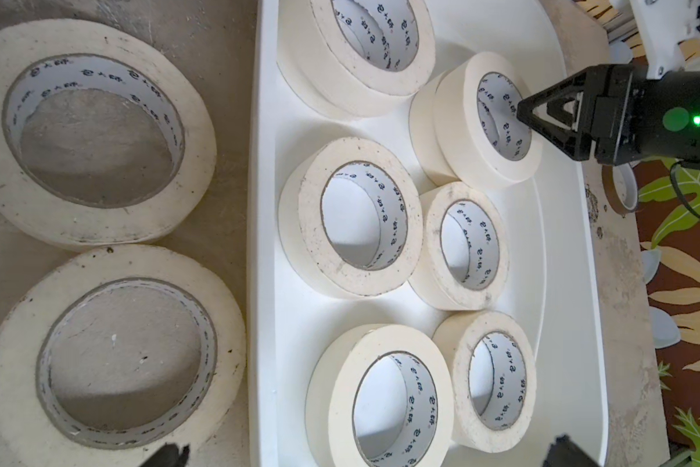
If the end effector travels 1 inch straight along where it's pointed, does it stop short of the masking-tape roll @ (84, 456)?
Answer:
Yes
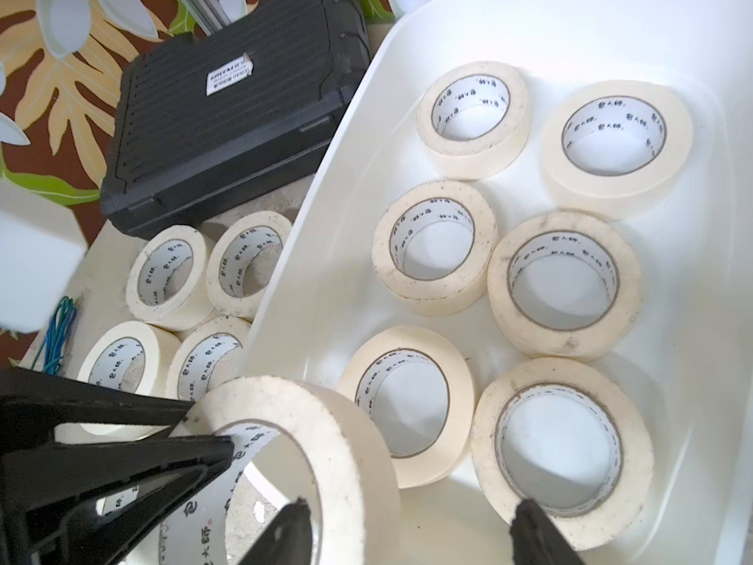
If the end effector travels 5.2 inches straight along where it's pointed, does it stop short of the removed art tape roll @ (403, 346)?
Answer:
Yes
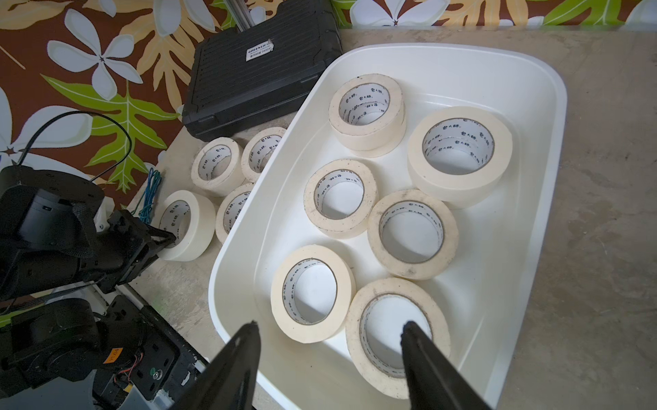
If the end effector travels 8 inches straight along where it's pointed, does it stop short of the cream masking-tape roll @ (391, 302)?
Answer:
No
